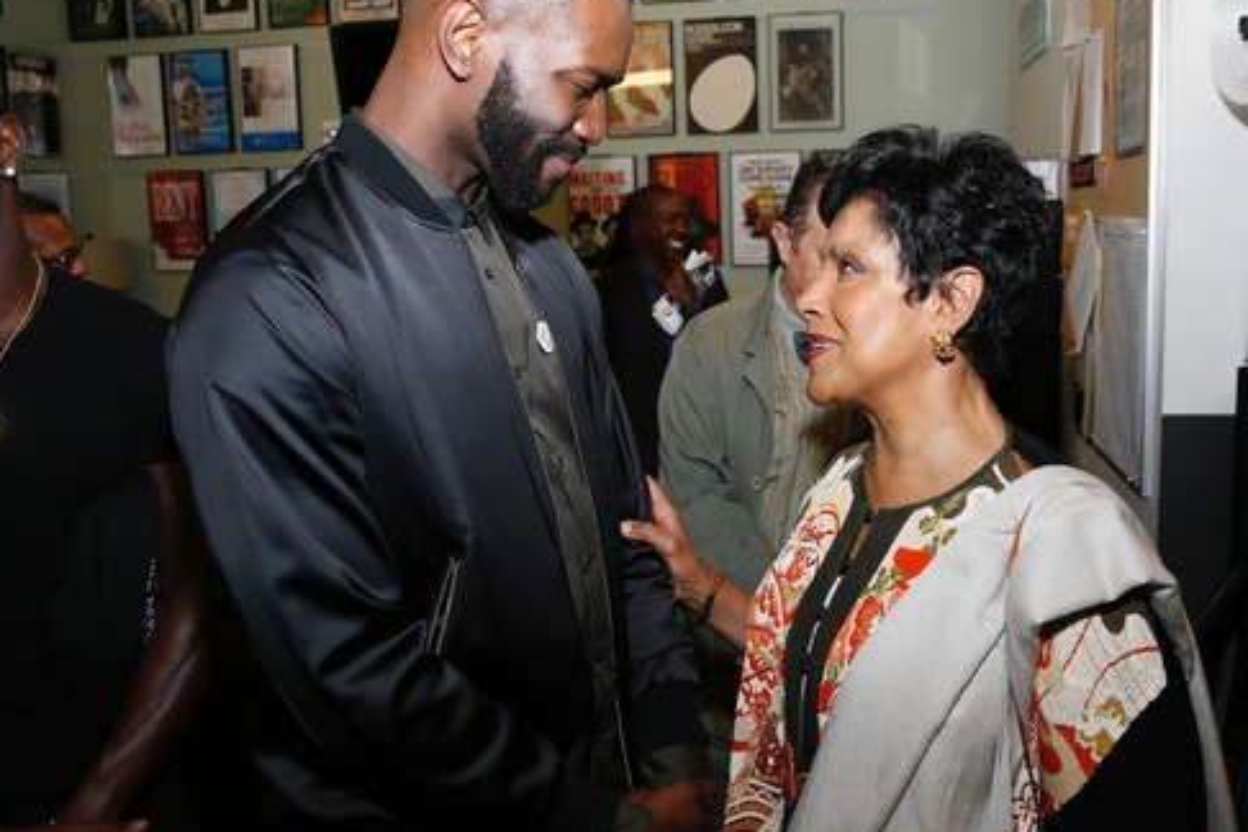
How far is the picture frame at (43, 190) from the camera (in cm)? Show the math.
Opposite edges: (19, 191), (70, 191)
Real size ~ 24.9 cm
Size in the image = 70 - 19 = 51 px
Focal length ~ 1030 px
Distance = focal length * real size / size in the image = 1030 * 24.9 / 51 = 502.9 cm
